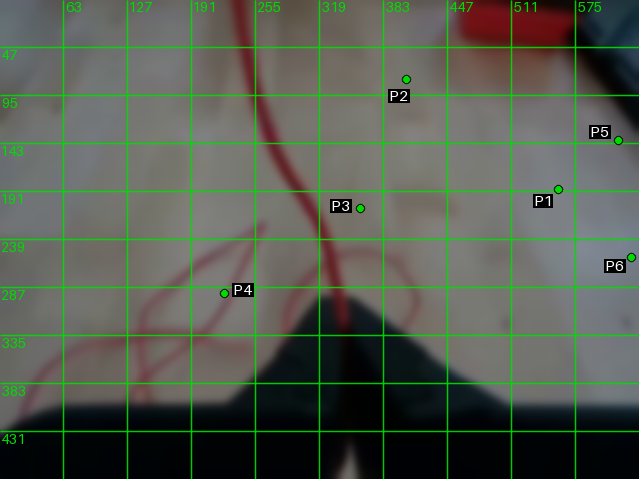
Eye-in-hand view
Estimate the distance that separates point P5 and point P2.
Just about 17.7 cm.

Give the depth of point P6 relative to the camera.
I'd say 28.5 cm.

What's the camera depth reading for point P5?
It's about 35.6 cm away.

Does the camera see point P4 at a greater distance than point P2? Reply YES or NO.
NO

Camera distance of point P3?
Its depth is about 29.5 cm.

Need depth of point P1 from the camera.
Point P1 sits about 31.8 cm away.

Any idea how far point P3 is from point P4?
~10.8 cm

